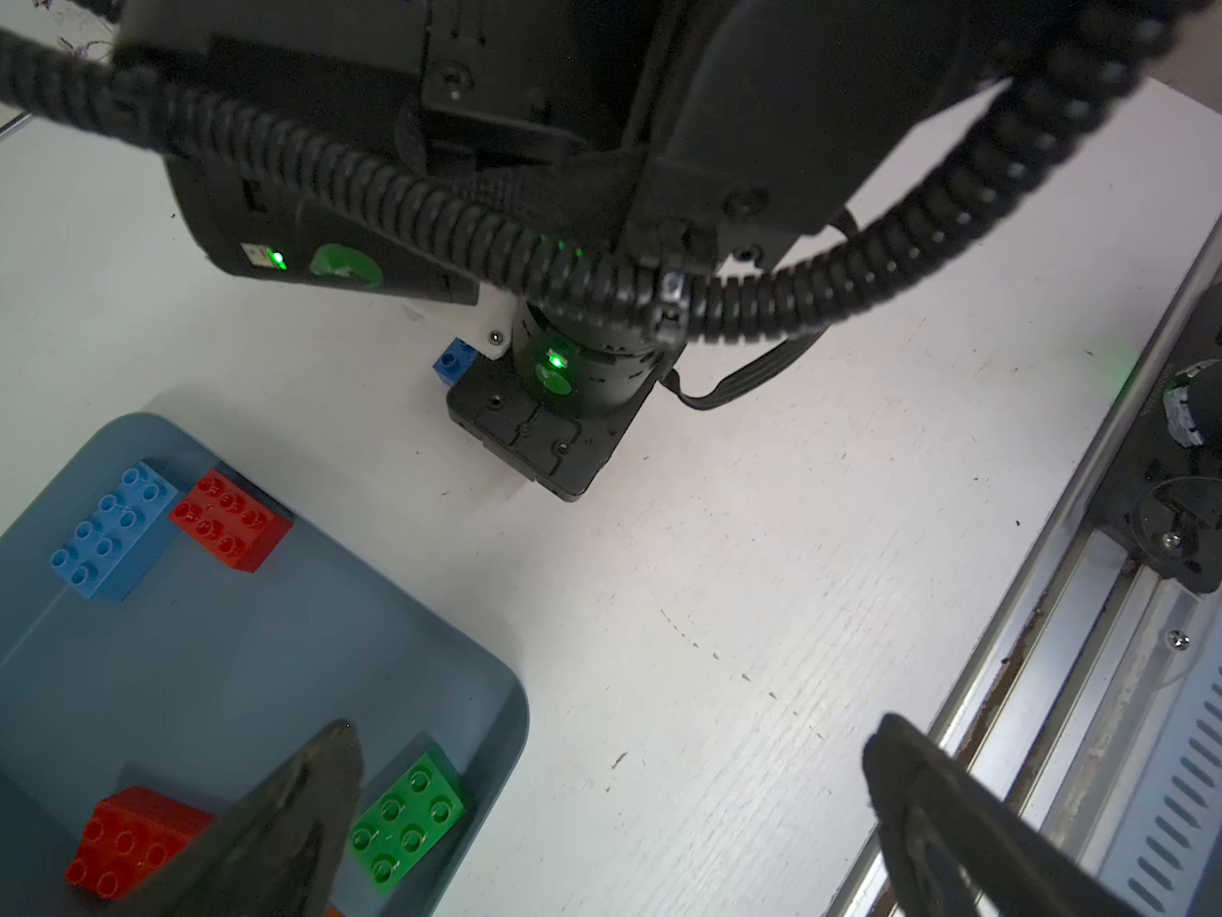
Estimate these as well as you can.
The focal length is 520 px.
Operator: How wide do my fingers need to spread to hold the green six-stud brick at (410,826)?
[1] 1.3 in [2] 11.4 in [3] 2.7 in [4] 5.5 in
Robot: 1
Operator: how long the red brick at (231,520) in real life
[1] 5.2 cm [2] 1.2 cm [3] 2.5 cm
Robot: 1
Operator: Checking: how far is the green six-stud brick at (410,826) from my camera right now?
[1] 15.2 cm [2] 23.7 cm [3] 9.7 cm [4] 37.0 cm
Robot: 2
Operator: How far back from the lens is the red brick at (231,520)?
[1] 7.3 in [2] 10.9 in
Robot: 2
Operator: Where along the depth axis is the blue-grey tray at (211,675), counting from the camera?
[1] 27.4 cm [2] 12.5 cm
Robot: 1
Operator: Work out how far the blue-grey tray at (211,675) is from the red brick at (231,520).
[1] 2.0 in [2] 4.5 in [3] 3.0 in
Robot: 3
